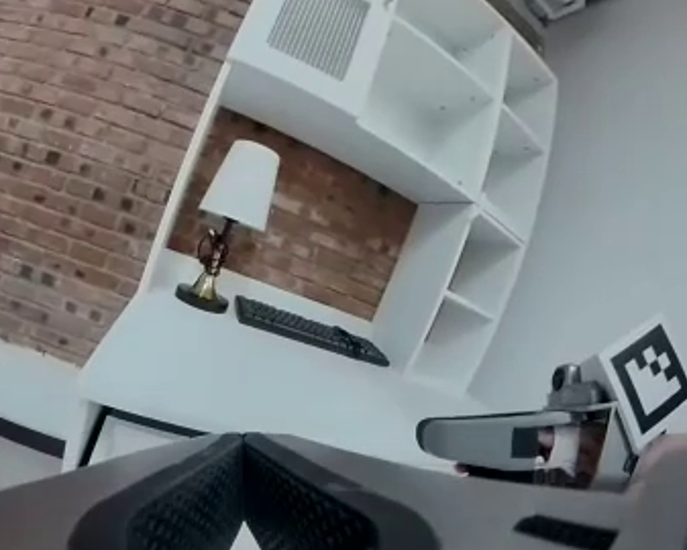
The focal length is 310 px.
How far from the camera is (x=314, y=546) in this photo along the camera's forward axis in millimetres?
68

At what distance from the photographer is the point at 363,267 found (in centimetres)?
109.8

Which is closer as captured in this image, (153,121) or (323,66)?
(323,66)

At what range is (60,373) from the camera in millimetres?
657

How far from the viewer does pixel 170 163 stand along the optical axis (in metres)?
0.75

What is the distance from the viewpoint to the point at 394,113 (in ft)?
3.16

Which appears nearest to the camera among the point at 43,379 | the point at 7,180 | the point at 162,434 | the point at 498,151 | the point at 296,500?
the point at 296,500

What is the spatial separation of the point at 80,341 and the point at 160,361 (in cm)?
68.1

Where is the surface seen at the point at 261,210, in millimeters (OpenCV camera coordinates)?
(-169, -140, 638)

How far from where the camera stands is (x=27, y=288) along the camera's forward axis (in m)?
0.59

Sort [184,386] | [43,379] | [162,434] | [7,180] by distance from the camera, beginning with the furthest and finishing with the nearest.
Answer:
[43,379]
[7,180]
[162,434]
[184,386]

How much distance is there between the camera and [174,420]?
9.82 inches

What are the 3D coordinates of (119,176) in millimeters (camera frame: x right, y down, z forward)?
(-603, -292, 683)

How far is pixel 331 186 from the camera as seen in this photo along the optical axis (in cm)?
98.6

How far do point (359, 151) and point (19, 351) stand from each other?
118.7 centimetres

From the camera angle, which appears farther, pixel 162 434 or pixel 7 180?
pixel 7 180

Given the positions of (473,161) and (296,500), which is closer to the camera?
(296,500)

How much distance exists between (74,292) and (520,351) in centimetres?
155.0

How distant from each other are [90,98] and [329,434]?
100.2 cm

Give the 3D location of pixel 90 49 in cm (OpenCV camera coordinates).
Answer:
(-66.0, -68.1, 57.0)

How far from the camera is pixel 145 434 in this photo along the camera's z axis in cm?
32.1

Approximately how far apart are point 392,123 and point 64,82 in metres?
1.00

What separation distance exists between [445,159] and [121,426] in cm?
106.8
